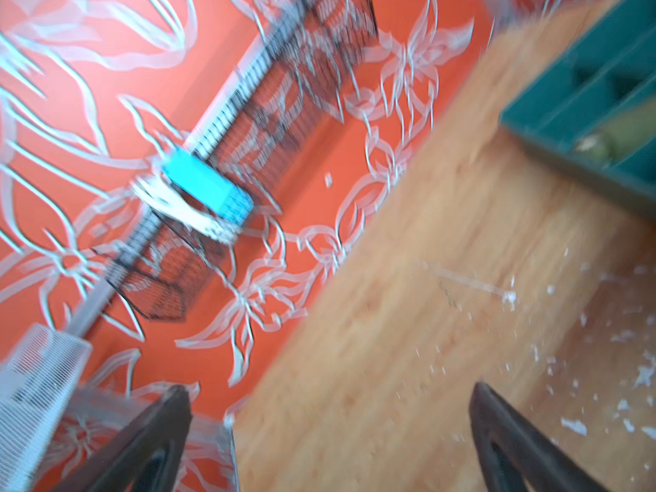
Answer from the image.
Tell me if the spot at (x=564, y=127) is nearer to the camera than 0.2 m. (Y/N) N
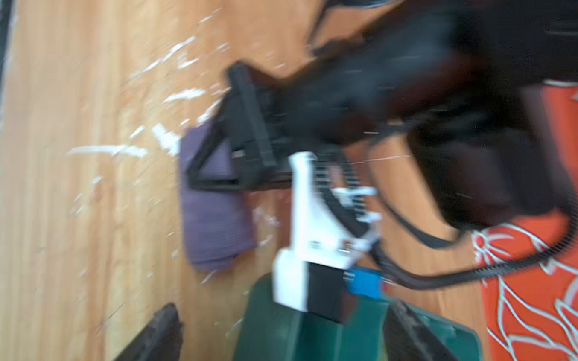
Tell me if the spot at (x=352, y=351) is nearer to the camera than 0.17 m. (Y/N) N
